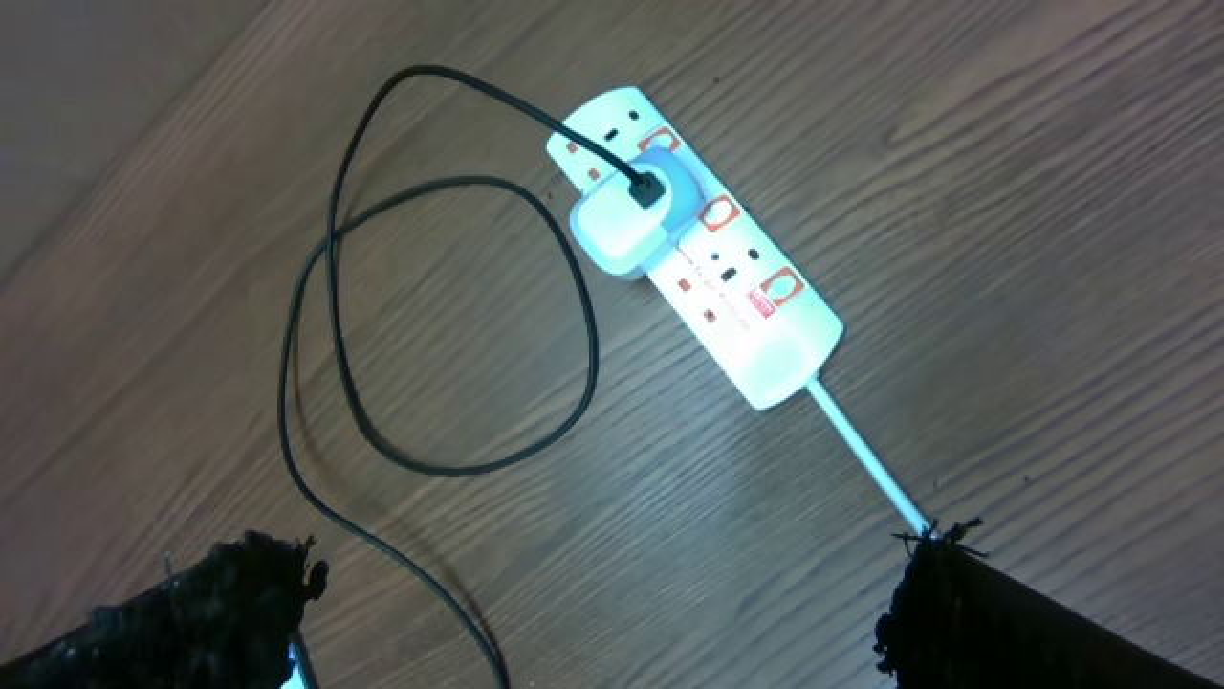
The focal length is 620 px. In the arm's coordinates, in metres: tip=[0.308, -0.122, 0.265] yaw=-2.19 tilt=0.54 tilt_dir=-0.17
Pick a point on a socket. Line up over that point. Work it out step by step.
Socket: pixel (718, 268)
Going straight down, the gripper lands at: (727, 425)
Error right in the picture ≈ -0.003 m
Error up in the picture ≈ 0.089 m
Picture right, in the arm's axes = (cos(yaw), sin(yaw)) = (cos(-2.19), sin(-2.19)) = (-0.580, -0.814)
Picture up, in the arm's axes = (-sin(yaw), cos(yaw)) = (0.814, -0.580)
Move = error right × picture right + error up × picture up = -0.003 × (-0.580, -0.814) + 0.089 × (0.814, -0.580) = (0.074, -0.049) m
Goal = tip + move = (0.308, -0.122) + (0.074, -0.049) = (0.382, -0.171) m
Length of the move = √(0.074² + (-0.049)²) = 0.089 m
Lined up already (within 0.02 m)? 0.089 ≥ 0.02, so no
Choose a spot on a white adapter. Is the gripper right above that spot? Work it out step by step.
White adapter: pixel (616, 219)
Going straight down, the gripper lands at: (727, 425)
Error right in the picture ≈ -0.054 m
Error up in the picture ≈ 0.112 m
Picture right, in the arm's axes = (cos(yaw), sin(yaw)) = (cos(-2.19), sin(-2.19)) = (-0.580, -0.814)
Picture up, in the arm's axes = (-sin(yaw), cos(yaw)) = (0.814, -0.580)
Move = error right × picture right + error up × picture up = -0.054 × (-0.580, -0.814) + 0.112 × (0.814, -0.580) = (0.122, -0.021) m
Goal = tip + move = (0.308, -0.122) + (0.122, -0.021) = (0.430, -0.143) m
Length of the move = √(0.122² + (-0.021)²) = 0.124 m
Lined up (within 0.02 m)? 0.124 ≥ 0.02, so no
